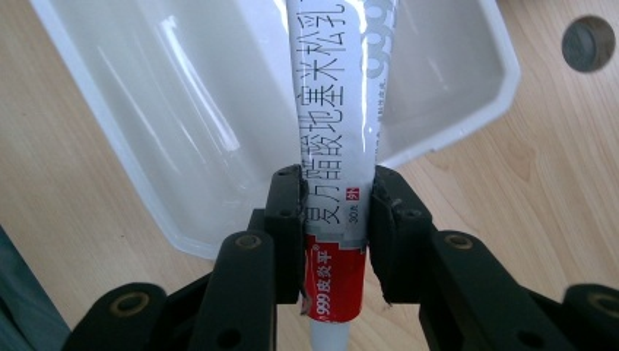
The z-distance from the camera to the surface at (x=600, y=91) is 28.0 cm.
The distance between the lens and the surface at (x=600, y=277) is 29.4 cm.
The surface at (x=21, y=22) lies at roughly 24.3 cm from the camera.
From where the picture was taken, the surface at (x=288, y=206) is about 8.1 cm away.
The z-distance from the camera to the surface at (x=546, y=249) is 28.8 cm.
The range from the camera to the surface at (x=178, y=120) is 25.7 cm.
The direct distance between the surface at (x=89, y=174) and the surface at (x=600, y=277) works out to 46.1 cm.
